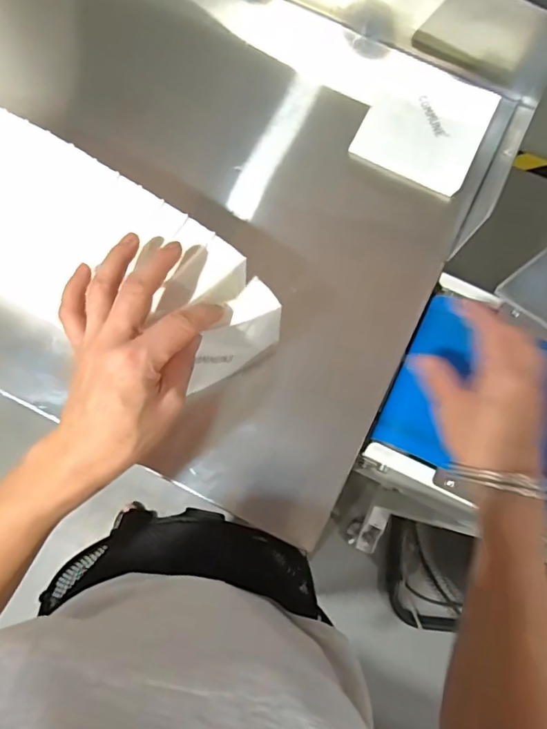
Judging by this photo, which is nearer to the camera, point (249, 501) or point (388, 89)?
point (249, 501)

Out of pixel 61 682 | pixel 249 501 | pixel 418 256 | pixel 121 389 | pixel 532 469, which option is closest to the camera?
pixel 61 682

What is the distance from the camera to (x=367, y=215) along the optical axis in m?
0.549

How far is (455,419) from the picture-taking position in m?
0.370

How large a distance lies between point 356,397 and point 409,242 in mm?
174

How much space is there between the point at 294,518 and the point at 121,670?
25.2 centimetres

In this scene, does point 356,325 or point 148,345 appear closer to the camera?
point 148,345

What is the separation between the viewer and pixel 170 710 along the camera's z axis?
0.212 meters

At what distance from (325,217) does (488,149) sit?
17.7 centimetres

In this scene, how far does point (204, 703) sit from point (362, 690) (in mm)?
270

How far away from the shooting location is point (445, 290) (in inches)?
20.58

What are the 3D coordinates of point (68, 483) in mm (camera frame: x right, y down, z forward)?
(-123, 71, 312)

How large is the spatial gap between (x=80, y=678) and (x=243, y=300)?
242 mm

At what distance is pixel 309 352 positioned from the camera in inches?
19.07

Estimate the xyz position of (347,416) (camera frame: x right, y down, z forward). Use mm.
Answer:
(67, 47, 473)

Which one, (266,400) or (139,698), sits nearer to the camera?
(139,698)

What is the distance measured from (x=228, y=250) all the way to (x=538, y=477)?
0.865ft

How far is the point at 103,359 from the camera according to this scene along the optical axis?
0.313 metres

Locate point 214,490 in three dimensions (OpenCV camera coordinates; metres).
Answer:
(-0.053, 0.113, 0.466)

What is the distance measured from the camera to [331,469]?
0.467 m

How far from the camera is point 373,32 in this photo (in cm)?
55.3

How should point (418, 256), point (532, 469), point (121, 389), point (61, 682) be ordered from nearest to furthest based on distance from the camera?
point (61, 682)
point (121, 389)
point (532, 469)
point (418, 256)

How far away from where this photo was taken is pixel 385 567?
1280 mm
